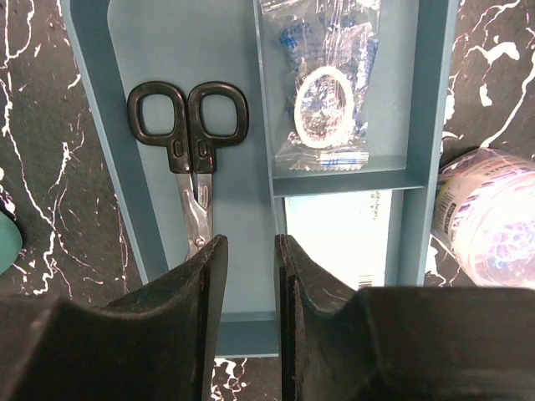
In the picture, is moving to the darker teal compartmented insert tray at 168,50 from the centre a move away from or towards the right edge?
Away from.
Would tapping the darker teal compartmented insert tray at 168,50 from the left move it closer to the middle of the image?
Yes.
